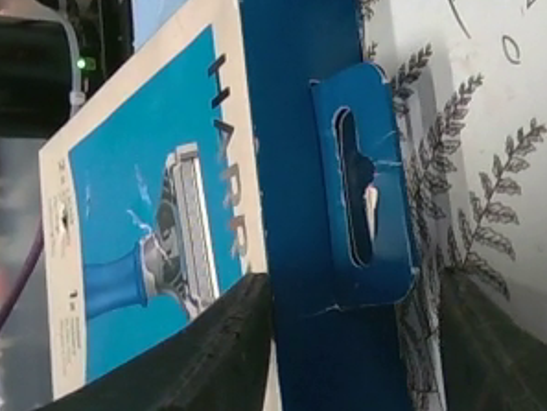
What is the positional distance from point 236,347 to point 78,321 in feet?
0.634

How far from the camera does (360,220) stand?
15.5 cm

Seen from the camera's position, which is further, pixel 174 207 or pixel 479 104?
pixel 174 207

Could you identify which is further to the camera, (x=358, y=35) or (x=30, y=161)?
(x=30, y=161)

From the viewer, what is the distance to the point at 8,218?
0.696 m

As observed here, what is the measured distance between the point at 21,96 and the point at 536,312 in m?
0.304

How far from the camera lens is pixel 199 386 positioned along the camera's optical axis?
0.089 meters

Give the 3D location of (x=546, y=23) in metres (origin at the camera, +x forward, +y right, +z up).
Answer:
(0.126, 0.050, 0.033)

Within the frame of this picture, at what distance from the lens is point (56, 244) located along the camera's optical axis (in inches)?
12.25

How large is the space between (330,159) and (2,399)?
2.278 feet

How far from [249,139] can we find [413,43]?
43 mm

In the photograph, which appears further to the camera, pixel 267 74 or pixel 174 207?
pixel 174 207

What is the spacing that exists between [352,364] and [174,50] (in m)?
0.095

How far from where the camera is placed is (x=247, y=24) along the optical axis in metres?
0.162

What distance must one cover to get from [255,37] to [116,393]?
9.6cm

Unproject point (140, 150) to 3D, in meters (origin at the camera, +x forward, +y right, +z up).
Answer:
(0.224, -0.039, 0.017)

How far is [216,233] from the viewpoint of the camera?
0.179m

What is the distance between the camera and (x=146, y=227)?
0.730 feet

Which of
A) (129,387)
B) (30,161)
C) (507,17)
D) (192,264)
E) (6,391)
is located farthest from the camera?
(6,391)

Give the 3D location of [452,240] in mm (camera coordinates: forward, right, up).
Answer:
(151, 38, -7)

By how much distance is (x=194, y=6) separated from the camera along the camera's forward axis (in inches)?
7.21

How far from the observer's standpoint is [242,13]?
0.529 feet

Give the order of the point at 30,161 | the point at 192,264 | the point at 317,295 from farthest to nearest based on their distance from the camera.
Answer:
the point at 30,161 > the point at 192,264 > the point at 317,295
